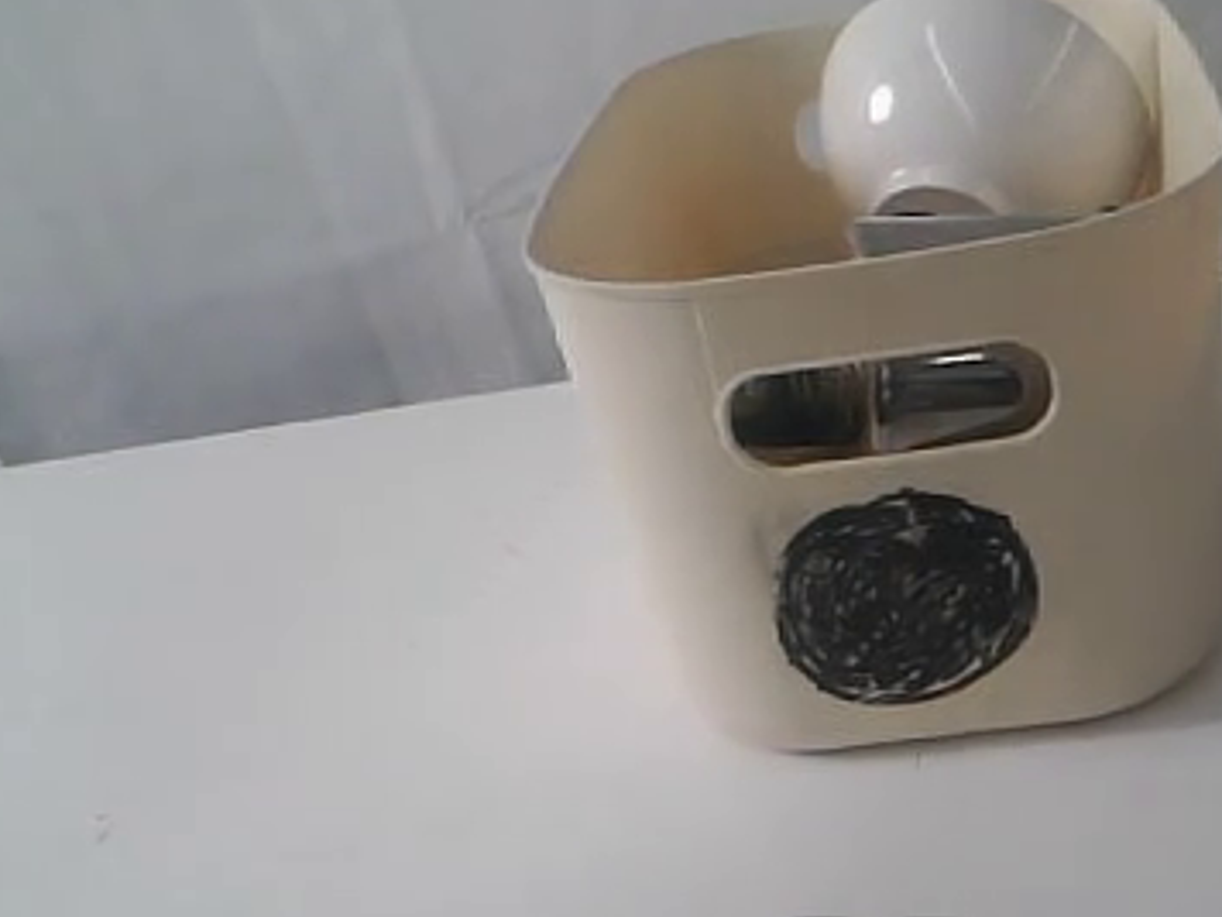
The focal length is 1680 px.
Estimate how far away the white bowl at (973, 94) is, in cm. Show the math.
Physical span ≈ 10.3 cm
Edge pixels: (822, 99), (1144, 99)
Span in the image = 1144 - 822 = 322 px
Distance = focal length · physical span / span in the image = 1680 · 10.3 / 322 = 53.7 cm
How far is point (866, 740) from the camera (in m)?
0.454
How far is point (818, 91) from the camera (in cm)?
58.7
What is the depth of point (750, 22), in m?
0.724
